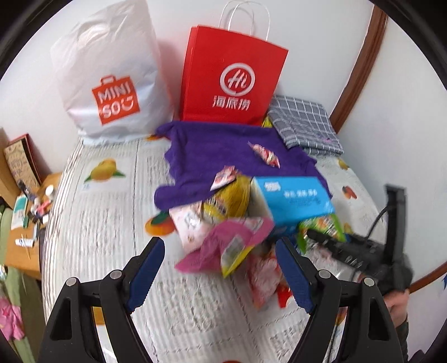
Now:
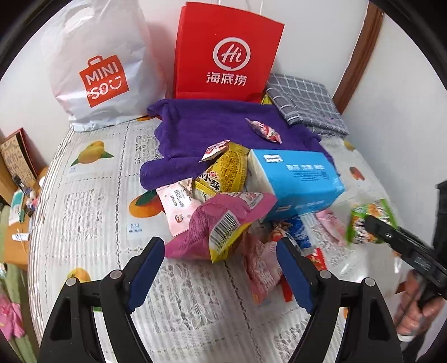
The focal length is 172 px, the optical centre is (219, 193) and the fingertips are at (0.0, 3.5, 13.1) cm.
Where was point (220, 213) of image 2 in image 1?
[229, 238]
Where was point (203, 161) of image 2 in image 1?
[213, 189]
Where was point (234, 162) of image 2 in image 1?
[240, 193]
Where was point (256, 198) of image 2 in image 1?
[257, 224]
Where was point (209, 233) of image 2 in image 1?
[220, 254]
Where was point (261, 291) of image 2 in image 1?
[261, 299]
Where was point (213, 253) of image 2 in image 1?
[224, 270]
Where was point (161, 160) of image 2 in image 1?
[174, 186]
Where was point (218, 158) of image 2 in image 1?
[225, 187]
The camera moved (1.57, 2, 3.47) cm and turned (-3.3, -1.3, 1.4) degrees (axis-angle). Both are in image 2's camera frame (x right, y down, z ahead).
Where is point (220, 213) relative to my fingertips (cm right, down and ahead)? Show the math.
In image 1: (229, 238)
Lens distortion: small
Without the rotation = (229, 238) rotated by (3.3, 1.3, -1.4) degrees = (234, 227)
Parallax in x = 234 - 220 = 14 px
Pixels from centre = 234 - 219 = 15 px
Depth = (focal length × move right - pixels from centre × move ahead) / parallax = (172 × 1.57 - 15 × 3.47) / 14 = (270.04 - 52.05) / 14 = 217.99 / 14 = 15.6 cm
Right of the camera = (x - centre x) × depth / focal length = (220 - 219) × 15.6 / 172 = 0.1 cm
Down from the camera = (y - centre y) × depth / focal length = (213 - 193) × 15.6 / 172 = 1.8 cm
Offset = (right, down, depth) - fingertips = (0.1, 1.8, 15.6) - (0.0, 3.5, 13.1) = (0.1, -1.7, 2.5) cm
If I closed now, would that point be between the fingertips? no
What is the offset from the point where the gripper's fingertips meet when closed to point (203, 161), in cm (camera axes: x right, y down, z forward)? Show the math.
In image 1: (213, 189)
Lens distortion: small
Without the rotation = (213, 189) rotated by (3.3, 1.3, -1.4) degrees = (217, 179)
Parallax in y = 179 - 161 = 18 px
Pixels from centre = 179 - 193 = -14 px
Depth = (focal length × move down - pixels from centre × move ahead) / parallax = (172 × 2 - (-14) × 3.47) / 18 = (344 - (-48.58)) / 18 = 392.58 / 18 = 21.8 cm
Right of the camera ≈ -2.1 cm
Down from the camera ≈ -4.2 cm
Offset = (right, down, depth) - fingertips = (-2.1, -4.2, 21.8) - (0.0, 3.5, 13.1) = (-2.1, -7.7, 8.7) cm
If I closed now, would that point be between the fingertips? no
